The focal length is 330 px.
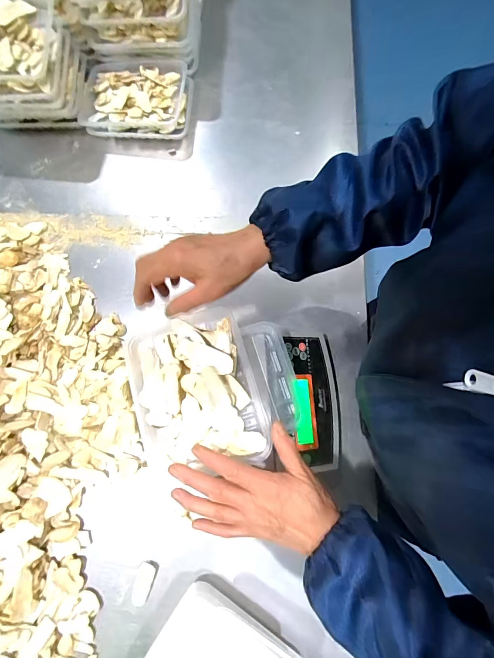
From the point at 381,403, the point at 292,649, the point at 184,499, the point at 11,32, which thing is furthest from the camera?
the point at 11,32

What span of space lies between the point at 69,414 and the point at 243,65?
663mm

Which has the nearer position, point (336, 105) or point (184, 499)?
point (184, 499)

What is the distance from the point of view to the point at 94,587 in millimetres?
446

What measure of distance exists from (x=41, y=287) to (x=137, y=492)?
339 mm

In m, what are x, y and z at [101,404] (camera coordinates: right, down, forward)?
(-0.202, 0.105, 0.460)

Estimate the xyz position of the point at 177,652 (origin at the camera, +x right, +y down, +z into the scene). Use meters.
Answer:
(-0.081, 0.379, 0.386)

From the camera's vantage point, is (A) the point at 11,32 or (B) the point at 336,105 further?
(B) the point at 336,105

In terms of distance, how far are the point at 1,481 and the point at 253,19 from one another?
2.881 ft

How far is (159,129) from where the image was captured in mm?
564

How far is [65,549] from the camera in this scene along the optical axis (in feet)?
1.467

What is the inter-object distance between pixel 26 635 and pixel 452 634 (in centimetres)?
46.9

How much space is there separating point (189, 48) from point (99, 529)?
780 mm

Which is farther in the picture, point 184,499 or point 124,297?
point 124,297

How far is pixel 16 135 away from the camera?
0.593 meters

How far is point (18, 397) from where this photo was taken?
433 mm

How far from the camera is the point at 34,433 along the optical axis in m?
0.420

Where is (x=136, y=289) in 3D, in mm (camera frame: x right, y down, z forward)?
(-116, -41, 348)

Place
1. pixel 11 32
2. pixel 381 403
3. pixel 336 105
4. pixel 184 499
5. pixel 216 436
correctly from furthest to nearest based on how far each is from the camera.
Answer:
1. pixel 336 105
2. pixel 11 32
3. pixel 216 436
4. pixel 184 499
5. pixel 381 403

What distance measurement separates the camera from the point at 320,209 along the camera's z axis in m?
0.305

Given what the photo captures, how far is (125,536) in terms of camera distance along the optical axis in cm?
46.0

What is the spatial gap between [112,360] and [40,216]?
28.8 cm

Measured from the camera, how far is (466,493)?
0.183 meters
